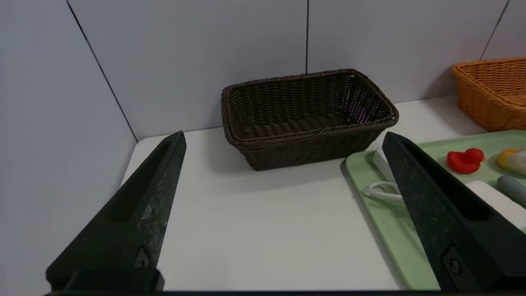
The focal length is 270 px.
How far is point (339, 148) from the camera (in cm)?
48.0
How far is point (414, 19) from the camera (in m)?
0.516
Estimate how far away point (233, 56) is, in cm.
52.6
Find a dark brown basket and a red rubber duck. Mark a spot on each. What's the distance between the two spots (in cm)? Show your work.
Dark brown basket: pixel (305, 118), depth ≈ 60.4 cm
Red rubber duck: pixel (464, 161), depth ≈ 44.9 cm
Offset in the image plane ≈ 26.2 cm
Depth offset = 60.4 - 44.9 = 15.5 cm
Total distance = √(offset in the image plane² + depth offset²) = √(26.2² + 15.5²) = 30.4 cm
